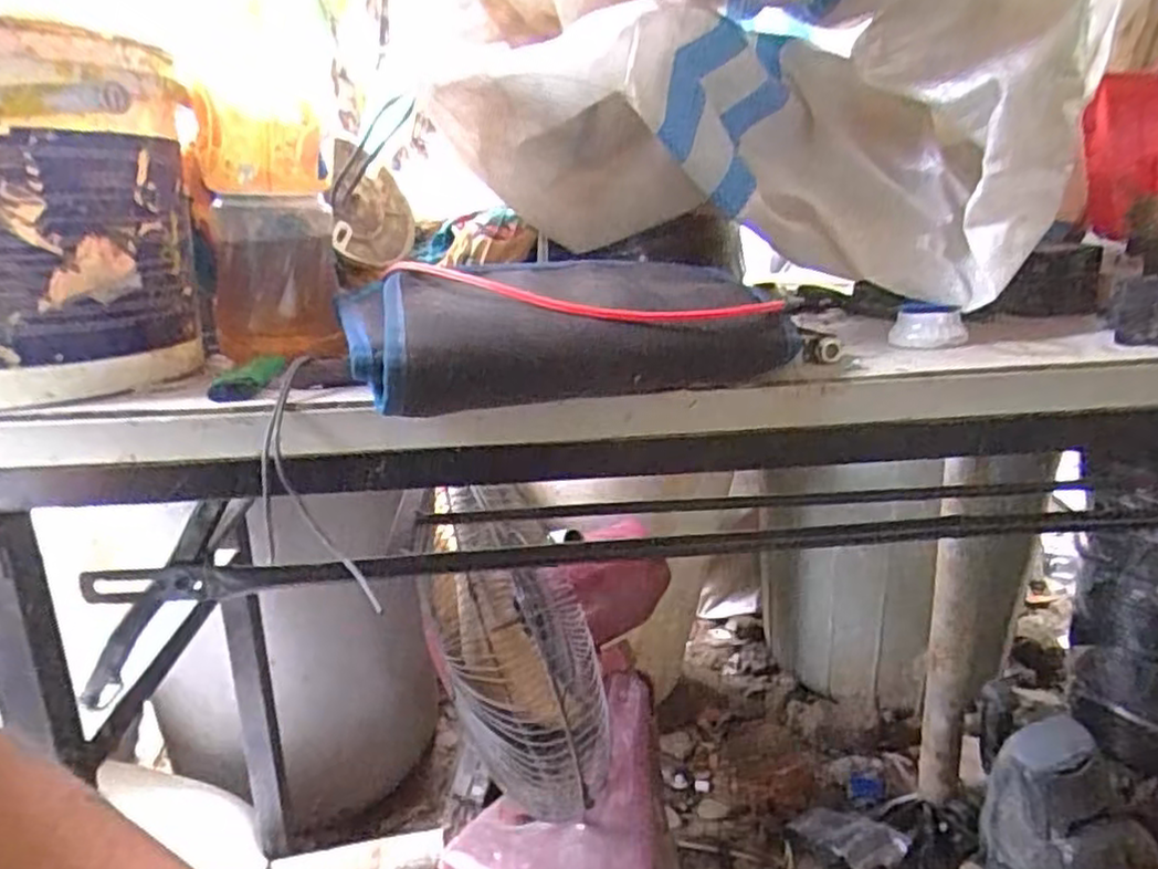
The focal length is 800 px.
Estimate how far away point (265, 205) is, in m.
0.460
